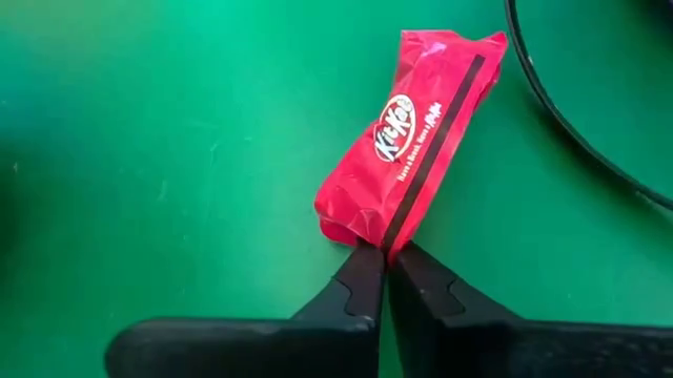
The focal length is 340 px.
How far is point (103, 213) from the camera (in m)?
0.12
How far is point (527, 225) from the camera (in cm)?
10.8
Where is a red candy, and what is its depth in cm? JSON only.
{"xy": [380, 188], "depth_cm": 9.5}
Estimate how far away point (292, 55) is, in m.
0.14
